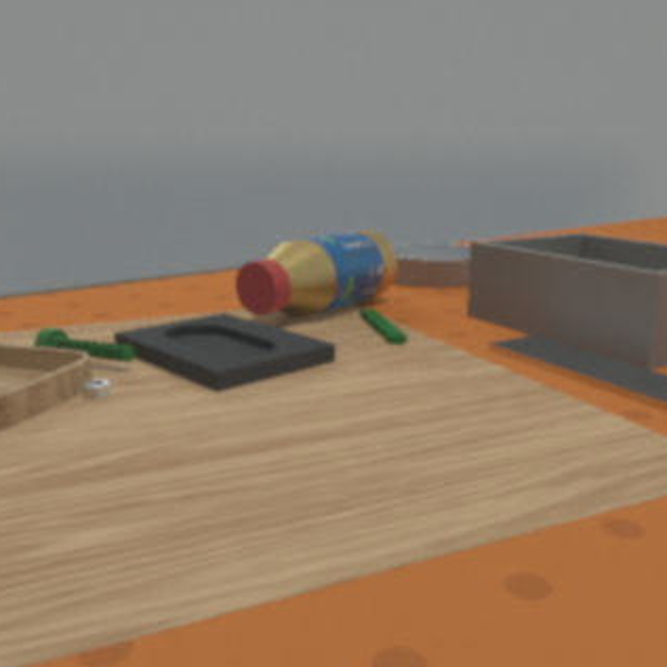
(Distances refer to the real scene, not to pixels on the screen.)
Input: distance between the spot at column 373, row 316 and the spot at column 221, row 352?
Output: 10 cm.
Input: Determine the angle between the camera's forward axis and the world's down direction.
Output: 76°.
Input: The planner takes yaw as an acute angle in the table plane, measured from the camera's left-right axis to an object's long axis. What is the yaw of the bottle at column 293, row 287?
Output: 53°.
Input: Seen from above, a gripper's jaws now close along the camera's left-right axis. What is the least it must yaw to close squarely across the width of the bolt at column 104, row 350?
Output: 66°.
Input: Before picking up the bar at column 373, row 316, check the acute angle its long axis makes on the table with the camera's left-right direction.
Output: 78°.
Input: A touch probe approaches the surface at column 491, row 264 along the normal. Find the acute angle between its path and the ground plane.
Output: 0°.
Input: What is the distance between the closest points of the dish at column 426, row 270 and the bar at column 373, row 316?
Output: 10 cm.
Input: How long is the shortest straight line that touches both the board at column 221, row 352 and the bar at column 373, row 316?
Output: 4 cm.
